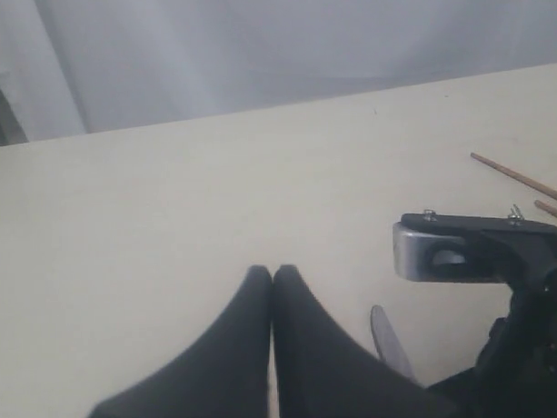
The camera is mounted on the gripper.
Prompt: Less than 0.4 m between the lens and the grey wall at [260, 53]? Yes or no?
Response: No.

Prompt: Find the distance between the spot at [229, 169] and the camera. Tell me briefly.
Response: Looks like 0.491 m.

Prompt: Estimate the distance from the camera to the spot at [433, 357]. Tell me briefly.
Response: Close to 0.288 m.

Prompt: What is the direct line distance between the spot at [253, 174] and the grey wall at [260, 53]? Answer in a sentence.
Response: They're about 0.414 m apart.

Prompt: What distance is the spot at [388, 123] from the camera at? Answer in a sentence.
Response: The depth is 0.549 m.

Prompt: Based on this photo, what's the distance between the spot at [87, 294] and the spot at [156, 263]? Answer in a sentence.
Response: It comes to 0.056 m.

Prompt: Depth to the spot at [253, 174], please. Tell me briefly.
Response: Approximately 0.480 m.

